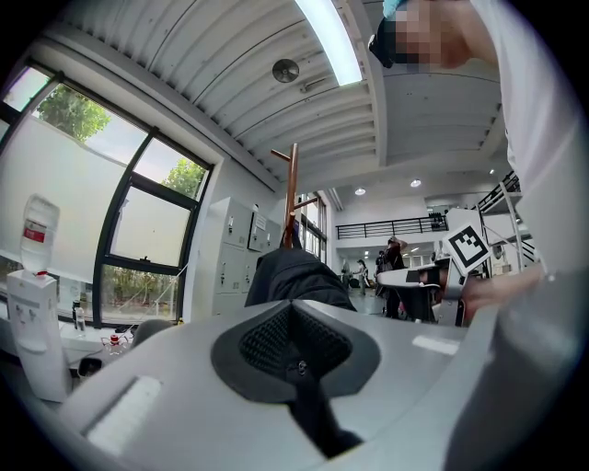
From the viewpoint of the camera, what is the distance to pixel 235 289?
1.226 m

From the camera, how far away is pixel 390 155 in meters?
1.733

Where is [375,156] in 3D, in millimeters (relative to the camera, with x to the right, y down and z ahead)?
(1286, -1195, 1811)

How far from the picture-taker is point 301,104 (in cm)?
121.1

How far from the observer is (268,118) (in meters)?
1.397

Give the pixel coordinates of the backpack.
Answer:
[294, 271]

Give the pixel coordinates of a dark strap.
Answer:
(309, 405)

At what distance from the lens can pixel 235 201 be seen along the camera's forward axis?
130.8 cm

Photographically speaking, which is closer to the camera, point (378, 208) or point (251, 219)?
point (251, 219)

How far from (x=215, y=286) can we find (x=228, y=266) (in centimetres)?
21.5

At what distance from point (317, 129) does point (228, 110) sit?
1127 millimetres

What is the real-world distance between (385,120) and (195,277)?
8.533 feet

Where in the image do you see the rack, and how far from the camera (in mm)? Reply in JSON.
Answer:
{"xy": [292, 184], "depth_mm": 481}

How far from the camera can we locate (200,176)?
65.85 inches

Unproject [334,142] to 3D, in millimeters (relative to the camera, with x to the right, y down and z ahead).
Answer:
(598, -1296, 1713)

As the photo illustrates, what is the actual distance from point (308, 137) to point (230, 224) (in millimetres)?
1540

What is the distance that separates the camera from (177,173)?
1375 millimetres

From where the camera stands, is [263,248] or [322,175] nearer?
[263,248]

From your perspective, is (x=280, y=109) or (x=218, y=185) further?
(x=218, y=185)

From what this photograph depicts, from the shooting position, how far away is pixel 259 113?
1332 millimetres
